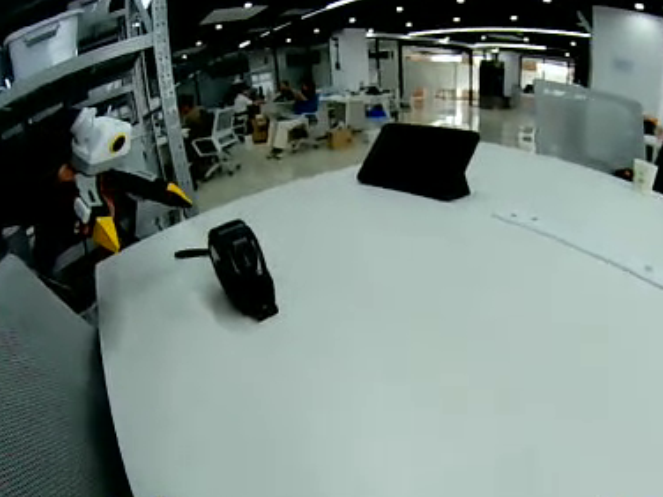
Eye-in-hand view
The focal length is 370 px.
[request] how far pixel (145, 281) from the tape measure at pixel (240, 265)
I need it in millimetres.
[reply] 211 millimetres.
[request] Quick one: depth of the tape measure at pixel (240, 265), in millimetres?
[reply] 379 millimetres.
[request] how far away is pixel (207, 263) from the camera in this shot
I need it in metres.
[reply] 0.504 metres.
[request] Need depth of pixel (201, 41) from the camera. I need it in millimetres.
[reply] 5097 millimetres.
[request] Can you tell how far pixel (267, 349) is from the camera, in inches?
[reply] 12.2 inches.
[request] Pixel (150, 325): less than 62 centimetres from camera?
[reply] Yes.
